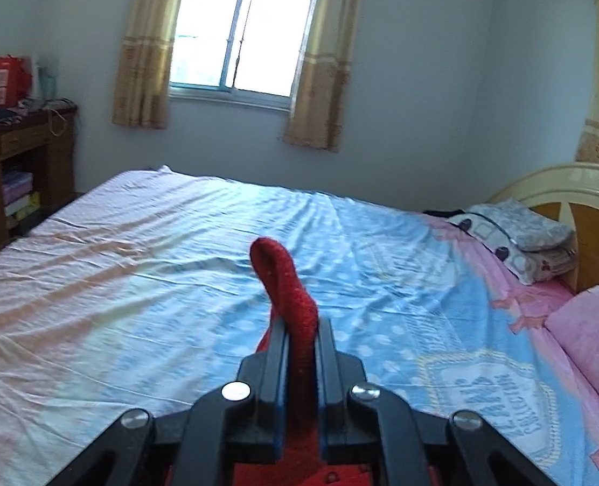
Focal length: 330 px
distance camera to the point at [114, 174]:
2.03 m
viewer distance to the point at [422, 155]:
2.09 m
the point at [412, 166] camera distance:
2.12 m
the point at [100, 155] camera distance:
1.96 m
measured distance the point at [448, 199] to the point at [422, 155]:
0.39 m
the point at [517, 279] to the point at [114, 174] straight line:
2.40 m
the point at [448, 199] range from camera:
2.20 m
depth to the point at [128, 110]:
1.78 m
